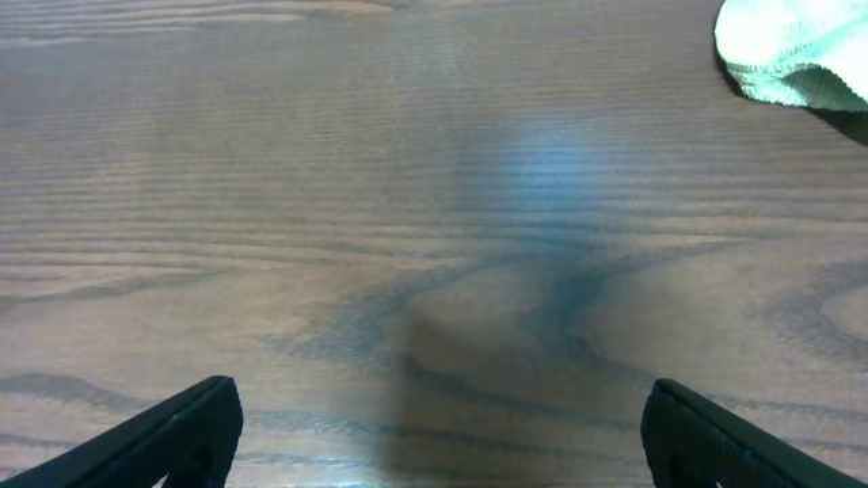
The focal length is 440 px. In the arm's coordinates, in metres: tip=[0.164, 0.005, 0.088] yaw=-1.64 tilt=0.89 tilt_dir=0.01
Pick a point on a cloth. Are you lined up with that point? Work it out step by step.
Cloth: pixel (791, 41)
Spot straight below the gripper: (455, 422)
Error right in the picture ≈ 0.186 m
Error up in the picture ≈ 0.193 m
Picture right, in the arm's axes = (cos(yaw), sin(yaw)) = (cos(-1.64), sin(-1.64)) = (-0.069, -0.998)
Picture up, in the arm's axes = (-sin(yaw), cos(yaw)) = (0.998, -0.069)
Move = error right × picture right + error up × picture up = 0.186 × (-0.069, -0.998) + 0.193 × (0.998, -0.069) = (0.180, -0.199) m
Goal = tip + move = (0.164, 0.005) + (0.180, -0.199) = (0.344, -0.194) m
Length of the move = √(0.180² + (-0.199)²) = 0.268 m
Lined up (within 0.02 m)? 0.268 ≥ 0.02, so no
